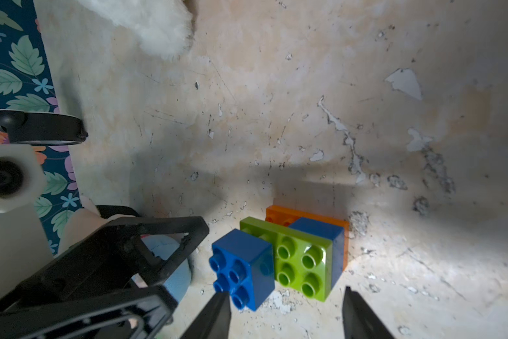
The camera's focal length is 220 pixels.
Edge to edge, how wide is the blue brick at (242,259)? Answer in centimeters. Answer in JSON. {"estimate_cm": 3.5}
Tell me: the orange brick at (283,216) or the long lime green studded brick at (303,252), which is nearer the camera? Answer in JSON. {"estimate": "long lime green studded brick"}
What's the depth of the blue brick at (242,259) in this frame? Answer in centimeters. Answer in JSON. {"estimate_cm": 11.7}
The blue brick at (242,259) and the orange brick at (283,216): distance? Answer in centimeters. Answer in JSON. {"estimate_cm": 5.2}
